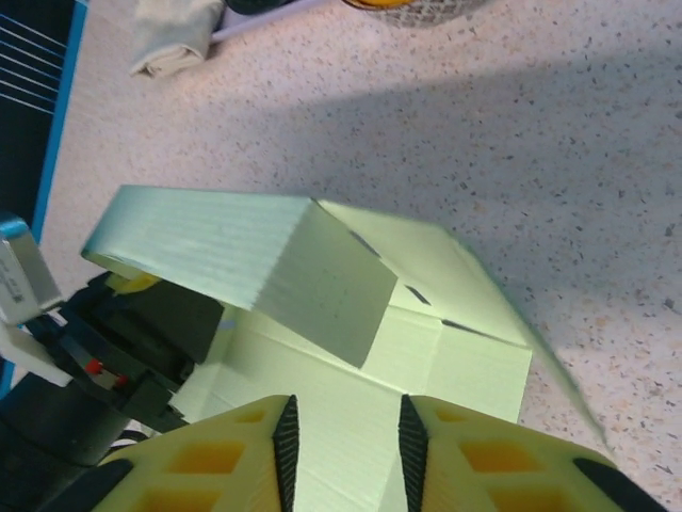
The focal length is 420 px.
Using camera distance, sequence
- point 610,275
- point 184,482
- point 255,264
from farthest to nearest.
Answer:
1. point 610,275
2. point 255,264
3. point 184,482

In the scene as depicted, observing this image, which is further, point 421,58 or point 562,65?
point 421,58

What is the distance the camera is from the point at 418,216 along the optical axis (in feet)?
0.828

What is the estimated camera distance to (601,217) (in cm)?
19.6

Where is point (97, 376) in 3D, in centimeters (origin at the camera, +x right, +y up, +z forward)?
(-10.9, -5.1, 18.4)

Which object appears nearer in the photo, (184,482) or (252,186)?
(184,482)

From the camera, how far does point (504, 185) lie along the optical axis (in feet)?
0.739

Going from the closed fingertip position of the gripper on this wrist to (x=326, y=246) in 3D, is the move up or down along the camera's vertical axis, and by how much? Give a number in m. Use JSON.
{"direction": "up", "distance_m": 0.039}

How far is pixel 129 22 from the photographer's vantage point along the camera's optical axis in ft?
1.717

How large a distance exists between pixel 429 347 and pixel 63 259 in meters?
0.521

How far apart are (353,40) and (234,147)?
0.134 meters

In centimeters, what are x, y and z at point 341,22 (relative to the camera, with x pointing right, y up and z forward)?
(-0.1, 17.8, 31.1)

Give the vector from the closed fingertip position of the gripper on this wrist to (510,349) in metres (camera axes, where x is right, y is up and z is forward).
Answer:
(0.073, -0.005, 0.091)

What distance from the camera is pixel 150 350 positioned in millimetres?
222

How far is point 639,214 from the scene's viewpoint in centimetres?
18.8

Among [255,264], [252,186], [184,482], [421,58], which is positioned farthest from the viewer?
[252,186]

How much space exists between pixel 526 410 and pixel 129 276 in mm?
218

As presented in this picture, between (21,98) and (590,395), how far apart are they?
2.622 ft

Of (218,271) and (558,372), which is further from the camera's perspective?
(558,372)

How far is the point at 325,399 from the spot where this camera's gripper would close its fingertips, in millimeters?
171

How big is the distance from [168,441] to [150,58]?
0.428 metres

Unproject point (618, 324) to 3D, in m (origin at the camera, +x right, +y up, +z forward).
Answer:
(0.125, -0.029, 0.187)

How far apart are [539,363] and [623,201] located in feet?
0.282

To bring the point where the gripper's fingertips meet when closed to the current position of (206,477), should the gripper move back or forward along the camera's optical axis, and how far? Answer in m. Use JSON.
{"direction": "back", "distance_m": 0.035}

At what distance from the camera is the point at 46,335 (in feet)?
0.682

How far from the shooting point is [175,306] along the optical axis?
22.3 cm

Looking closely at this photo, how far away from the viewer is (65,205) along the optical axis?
559 millimetres
